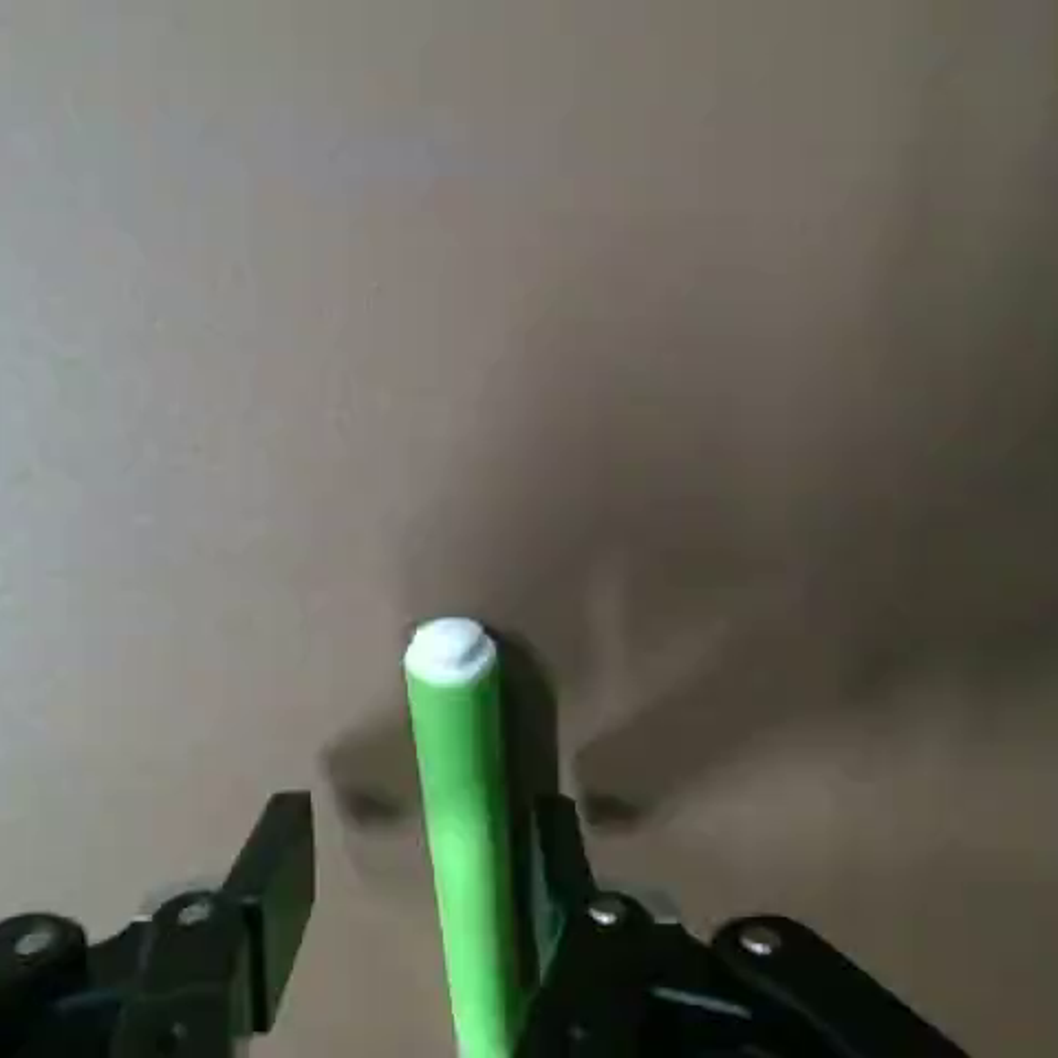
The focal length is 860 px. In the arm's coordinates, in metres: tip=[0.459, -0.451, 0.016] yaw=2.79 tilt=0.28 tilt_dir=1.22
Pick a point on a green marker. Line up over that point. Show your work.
Green marker: pixel (470, 818)
Going straight down, the gripper lands at: (425, 831)
Gap right in the image ≈ 0.008 m
Gap up in the image ≈ 0.005 m
Image right, in the arm's axes = (cos(yaw), sin(yaw)) = (cos(2.79), sin(2.79)) = (-0.939, 0.344)
Image up, in the arm's axes = (-sin(yaw), cos(yaw)) = (-0.344, -0.939)
Move = gap right * image right + gap up * image up = 0.008 * (-0.939, 0.344) + 0.005 * (-0.344, -0.939) = (-0.009, -0.002) m
New position = tip + move = (0.459, -0.451) + (-0.009, -0.002) = (0.450, -0.453) m
Length of the move = sqrt((-0.009)^2 + (-0.002)^2) = 0.009 m
Already lined up (within 0.02 m)? 0.009 < 0.02, so yes
